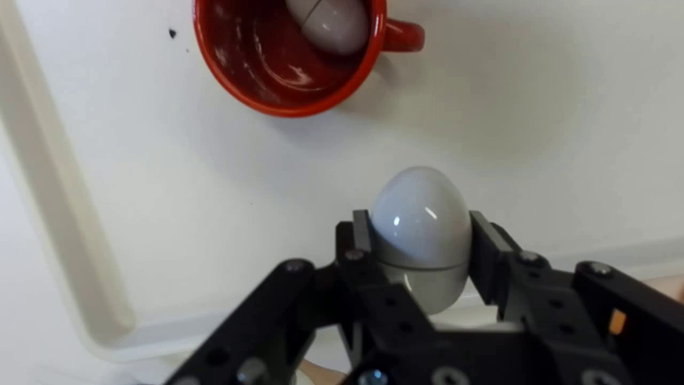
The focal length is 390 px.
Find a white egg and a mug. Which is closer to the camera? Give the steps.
White egg: at (419, 215), depth: about 14.8 cm
Mug: at (288, 79), depth: about 24.9 cm
Comparison: 14.8 < 24.9
Closer: white egg
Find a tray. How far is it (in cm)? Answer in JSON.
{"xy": [186, 190], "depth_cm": 29.5}
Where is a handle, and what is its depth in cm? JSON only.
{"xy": [404, 33], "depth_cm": 19.5}
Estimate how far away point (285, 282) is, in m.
0.112
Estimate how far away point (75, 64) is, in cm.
27.5
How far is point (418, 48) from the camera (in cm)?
20.5
